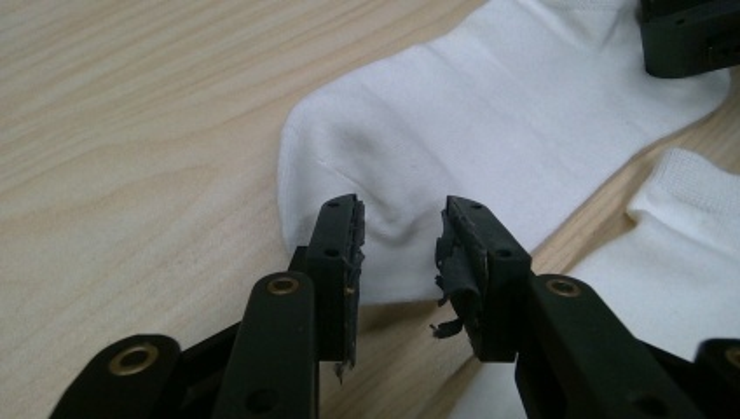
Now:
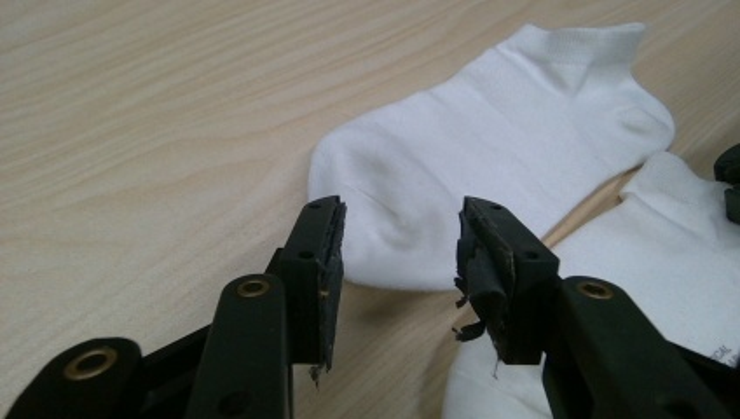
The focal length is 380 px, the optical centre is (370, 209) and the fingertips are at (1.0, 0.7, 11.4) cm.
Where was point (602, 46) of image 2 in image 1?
out of view
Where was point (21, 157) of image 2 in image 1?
out of view
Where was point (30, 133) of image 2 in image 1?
out of view
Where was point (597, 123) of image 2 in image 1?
[629, 80]
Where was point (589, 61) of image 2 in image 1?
[619, 6]
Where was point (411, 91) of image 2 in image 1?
[405, 45]
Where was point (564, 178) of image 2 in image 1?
[589, 150]
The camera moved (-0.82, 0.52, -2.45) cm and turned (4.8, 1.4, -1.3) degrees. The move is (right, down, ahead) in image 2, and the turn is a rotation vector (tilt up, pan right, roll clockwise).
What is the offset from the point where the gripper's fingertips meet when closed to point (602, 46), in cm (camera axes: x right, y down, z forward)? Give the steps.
Match in image 1: out of view, so can't triangulate
Estimated depth ≈ 18.0 cm
Right of the camera = (x - centre x) × depth / focal length = (602 - 370) × 18.0 / 380 = 11.0 cm
Down from the camera = (y - centre y) × depth / focal length = (46 - 209) × 18.0 / 380 = -7.7 cm
Offset = (right, down, depth) - fingertips = (11.0, -7.7, 18.0) - (1.0, 0.7, 11.4) = (10.0, -8.4, 6.6) cm
Between the fingers? no
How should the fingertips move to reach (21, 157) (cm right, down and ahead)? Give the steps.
Match in image 1: out of view, so can't triangulate
Estimated depth ≈ 13.4 cm
Right of the camera = (x - centre x) × depth / focal length = (21 - 370) × 13.4 / 380 = -12.3 cm
Down from the camera = (y - centre y) × depth / focal length = (157 - 209) × 13.4 / 380 = -1.8 cm
Offset = (right, down, depth) - fingertips = (-12.3, -1.8, 13.4) - (1.0, 0.7, 11.4) = (-13.3, -2.5, 2.0) cm
Between the fingers? no
